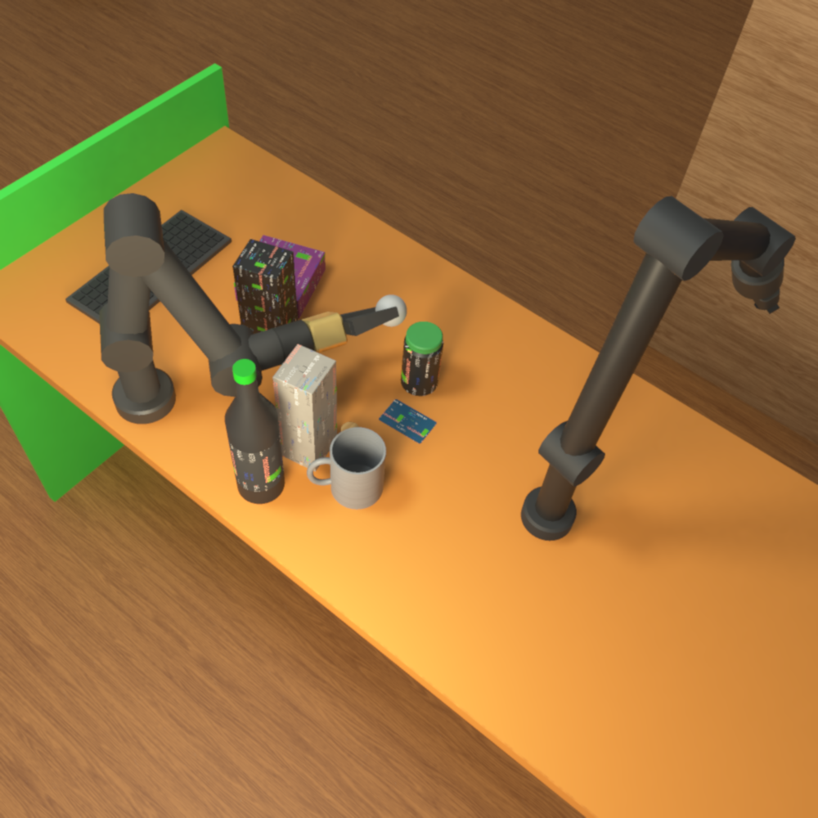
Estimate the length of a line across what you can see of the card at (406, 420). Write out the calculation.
True size: about 8.3 cm
Edges: (387, 409), (428, 433)
Size in pixels = sqrt((428 - 387)^2 + (433 - 409)^2) = 48 px
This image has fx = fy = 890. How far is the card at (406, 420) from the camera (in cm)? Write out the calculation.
Distance = focal length * true size / size in pixels = 890 * 8.3 / 48 = 153.9 cm
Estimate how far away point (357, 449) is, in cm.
142.1
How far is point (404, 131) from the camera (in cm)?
310.7
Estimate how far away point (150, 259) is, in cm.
120.1
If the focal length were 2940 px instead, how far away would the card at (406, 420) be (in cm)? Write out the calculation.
Distance = focal length * true size / size in pixels = 2940 * 8.3 / 48 = 508.4 cm
